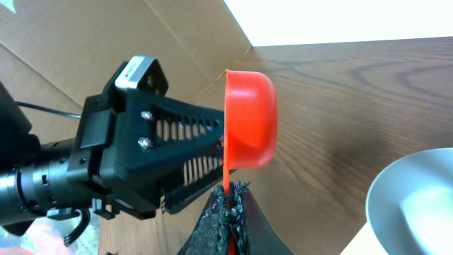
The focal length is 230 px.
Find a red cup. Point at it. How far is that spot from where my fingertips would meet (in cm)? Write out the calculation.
Where the fingertips would meet: at (223, 210), depth ≈ 9.5 cm
Red cup: at (250, 119), depth ≈ 10.1 cm
Forward = object depth − fingertip depth = 10.1 − 9.5 = 0.6 cm
Right of the fingertips ≈ 1.2 cm
Down from the fingertips ≈ -3.8 cm
Total distance = √(forward² + right² + down²) = √(0.6² + 1.2² + (-3.8)²) = 4.0 cm
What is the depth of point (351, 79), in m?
0.455
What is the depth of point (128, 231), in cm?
56.4
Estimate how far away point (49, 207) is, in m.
0.162
